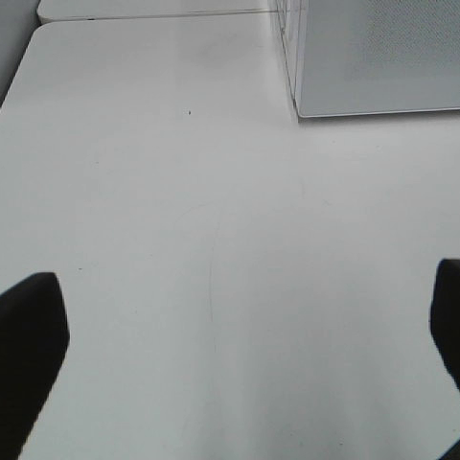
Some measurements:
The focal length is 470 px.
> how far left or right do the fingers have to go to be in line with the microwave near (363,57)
The horizontal offset in the image from the tool tip to the microwave near (363,57) is 11.7 cm to the right.
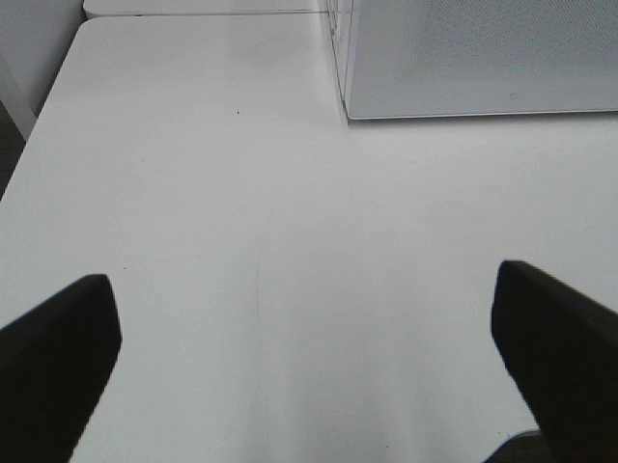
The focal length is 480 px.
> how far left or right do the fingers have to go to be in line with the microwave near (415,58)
The horizontal offset in the image from the tool tip to the microwave near (415,58) is 11.2 cm to the right.
